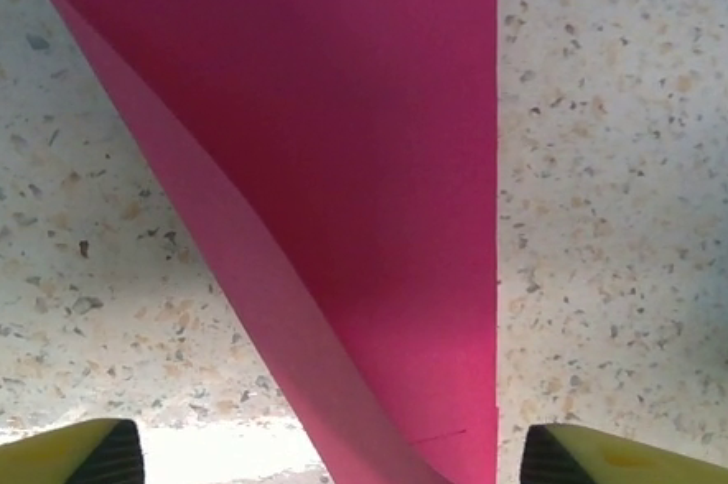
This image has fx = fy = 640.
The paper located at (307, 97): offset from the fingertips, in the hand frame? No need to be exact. 1 centimeter left; 4 centimeters up; 6 centimeters forward
